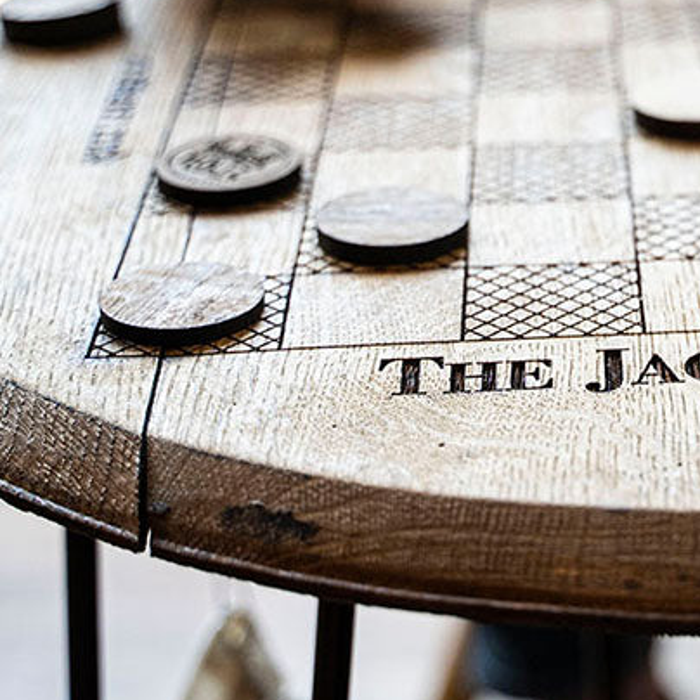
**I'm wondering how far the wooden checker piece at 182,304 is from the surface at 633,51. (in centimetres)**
22.6

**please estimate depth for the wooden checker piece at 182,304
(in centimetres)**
71.9

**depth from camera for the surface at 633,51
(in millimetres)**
901

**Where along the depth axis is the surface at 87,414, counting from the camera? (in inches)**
26.7

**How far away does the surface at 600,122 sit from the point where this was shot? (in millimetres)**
839

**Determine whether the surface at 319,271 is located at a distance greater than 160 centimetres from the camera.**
no

